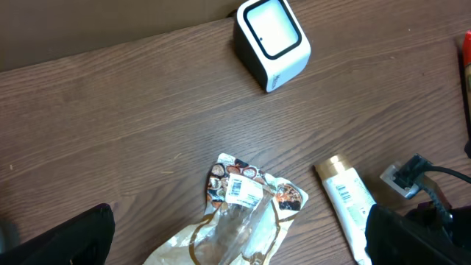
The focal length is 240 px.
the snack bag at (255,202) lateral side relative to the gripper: Right.
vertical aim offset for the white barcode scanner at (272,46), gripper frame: Up by 3.2 cm.
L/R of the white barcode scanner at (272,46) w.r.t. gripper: Right.
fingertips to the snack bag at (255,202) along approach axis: 17.2 cm.
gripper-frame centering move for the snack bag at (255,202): Right by 2.6 cm / down by 14.8 cm.
